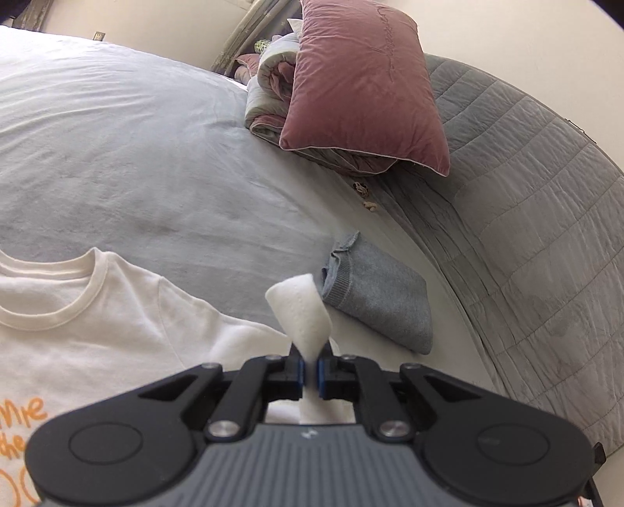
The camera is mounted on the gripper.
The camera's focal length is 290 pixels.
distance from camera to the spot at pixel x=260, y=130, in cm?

Approximately 70 cm.

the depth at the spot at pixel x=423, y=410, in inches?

Approximately 3 in.

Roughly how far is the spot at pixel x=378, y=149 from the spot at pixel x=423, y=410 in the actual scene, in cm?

Approximately 64 cm.

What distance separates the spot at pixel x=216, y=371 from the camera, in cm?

Approximately 9 cm.

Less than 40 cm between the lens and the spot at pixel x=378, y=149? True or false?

False.

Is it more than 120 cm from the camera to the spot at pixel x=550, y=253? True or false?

False.

